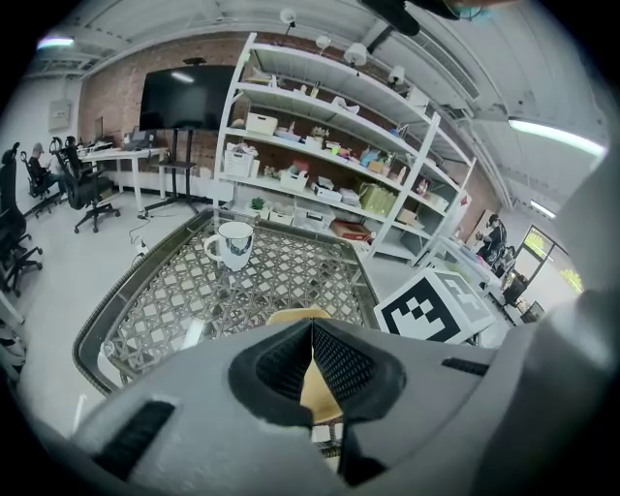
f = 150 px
> Which is the far one, pixel (401,163) or the white mug near (232,244)?
Options: the white mug near (232,244) | pixel (401,163)
pixel (401,163)
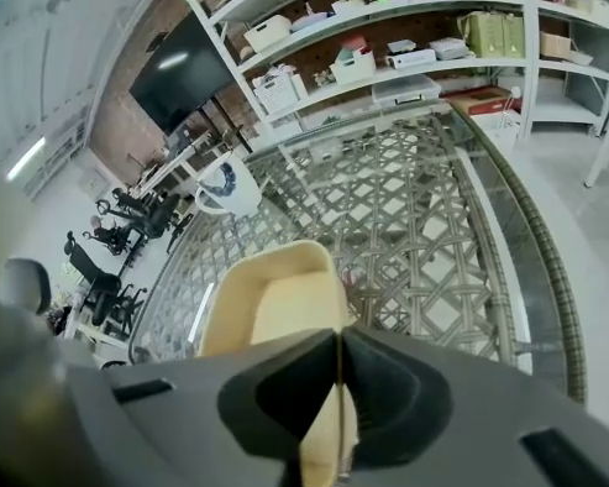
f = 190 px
> Which is the far one, the container near (272,299) or the mug near (225,182)?
Options: the container | the mug
the mug
